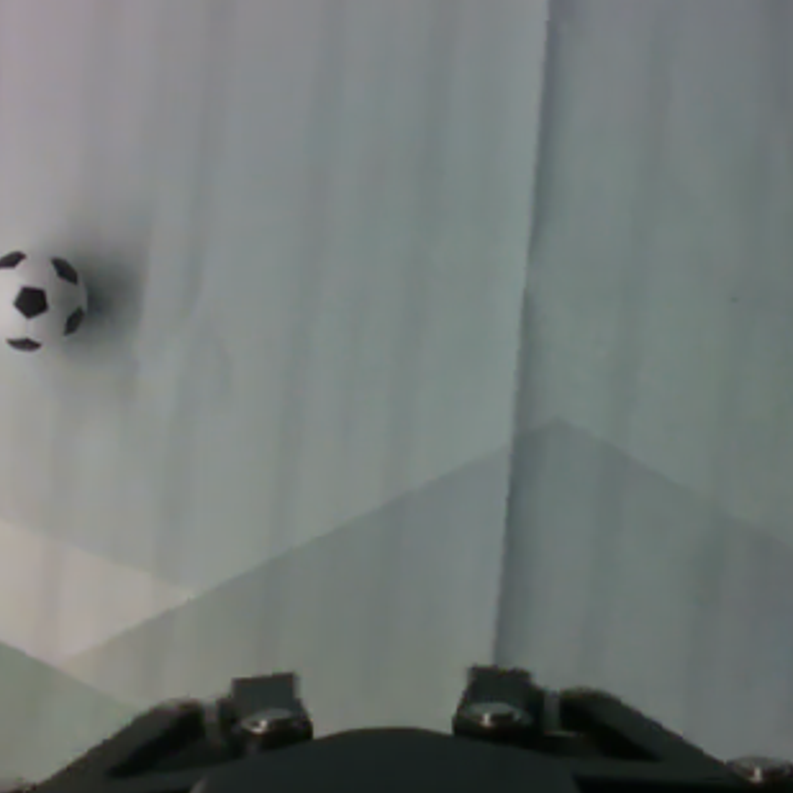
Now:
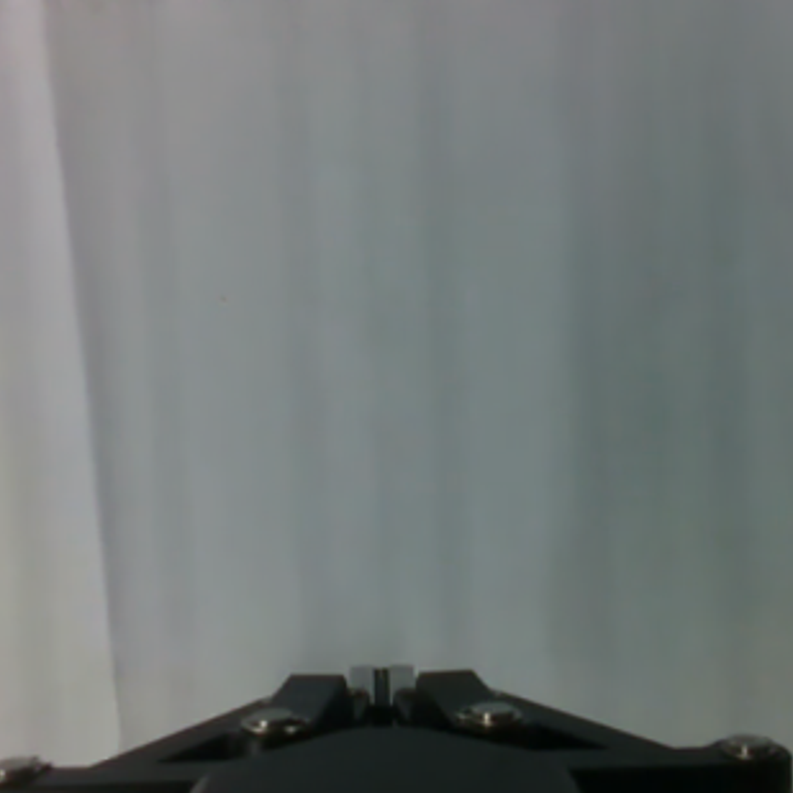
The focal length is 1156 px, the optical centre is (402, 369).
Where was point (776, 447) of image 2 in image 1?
[470, 100]
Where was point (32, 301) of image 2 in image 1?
out of view
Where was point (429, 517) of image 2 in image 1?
[190, 108]
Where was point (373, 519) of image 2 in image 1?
[145, 103]
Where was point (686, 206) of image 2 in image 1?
out of view
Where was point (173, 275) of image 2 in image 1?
out of view
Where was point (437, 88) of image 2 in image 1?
out of view
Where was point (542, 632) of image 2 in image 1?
[267, 216]
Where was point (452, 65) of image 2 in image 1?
out of view
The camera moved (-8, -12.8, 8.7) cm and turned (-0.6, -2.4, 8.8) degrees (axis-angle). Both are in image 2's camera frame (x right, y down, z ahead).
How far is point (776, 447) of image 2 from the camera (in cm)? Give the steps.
Match in image 1: (470, 100)
Lens distortion: small
Without the rotation = (470, 100) rotated by (0.6, 2.4, -8.8) degrees = (476, 76)
Disparity in y = 76 - 447 = -371 px
Pixels from centre = 76 - 369 = -293 px
Depth = (focal length * move down - pixels from centre * move ahead) / disparity = (1156 * (-12.8) - (-293) * 8.7) / (-371) = (-14796.8 - (-2549.1)) / (-371) = -12247.7 / (-371) = 33.0 cm
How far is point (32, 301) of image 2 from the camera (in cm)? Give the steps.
Match in image 1: out of view, so can't triangulate
Estimated depth ~ 32.4 cm
